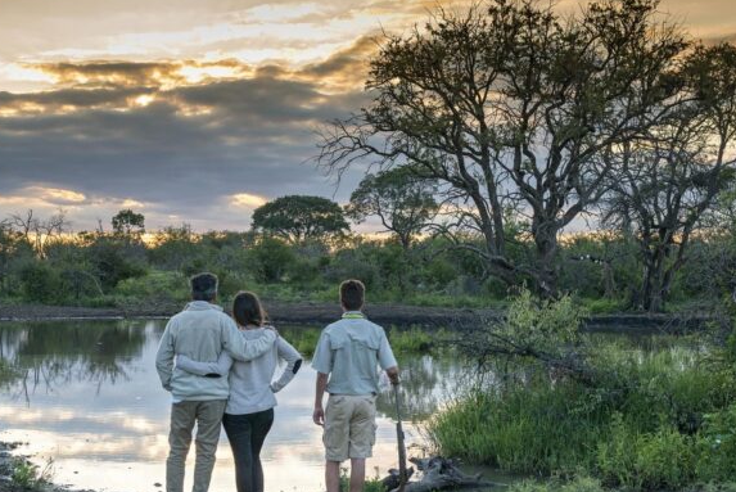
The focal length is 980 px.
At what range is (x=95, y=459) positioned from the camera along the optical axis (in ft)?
43.2

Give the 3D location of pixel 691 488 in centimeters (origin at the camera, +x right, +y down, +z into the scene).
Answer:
(344, 258, 1048)

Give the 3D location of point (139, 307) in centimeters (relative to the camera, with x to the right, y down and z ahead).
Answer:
(-1050, 283, 4472)

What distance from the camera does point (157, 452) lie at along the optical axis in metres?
13.7

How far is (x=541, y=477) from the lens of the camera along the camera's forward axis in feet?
40.1

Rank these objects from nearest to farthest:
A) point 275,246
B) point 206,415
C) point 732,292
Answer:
point 206,415 < point 732,292 < point 275,246

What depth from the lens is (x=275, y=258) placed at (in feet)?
186

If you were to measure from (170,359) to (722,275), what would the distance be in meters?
8.92

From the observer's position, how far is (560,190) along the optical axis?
2637 cm

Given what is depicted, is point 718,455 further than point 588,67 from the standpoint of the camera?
No

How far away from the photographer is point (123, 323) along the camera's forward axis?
3901 centimetres

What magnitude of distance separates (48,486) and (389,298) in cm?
3716

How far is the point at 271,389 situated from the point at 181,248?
223 ft

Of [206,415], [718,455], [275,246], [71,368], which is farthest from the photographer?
[275,246]

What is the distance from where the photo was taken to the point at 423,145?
26.7 meters

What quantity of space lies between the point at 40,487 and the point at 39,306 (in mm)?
35368

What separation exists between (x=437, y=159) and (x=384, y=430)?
490 inches

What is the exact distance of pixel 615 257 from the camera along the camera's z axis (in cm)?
2628

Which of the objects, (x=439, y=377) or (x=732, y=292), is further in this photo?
(x=439, y=377)

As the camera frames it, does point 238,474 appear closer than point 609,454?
Yes

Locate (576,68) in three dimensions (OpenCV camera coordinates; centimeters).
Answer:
(592, -505, 2793)

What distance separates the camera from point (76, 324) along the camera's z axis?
37.8m

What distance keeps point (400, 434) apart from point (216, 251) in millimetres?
57438
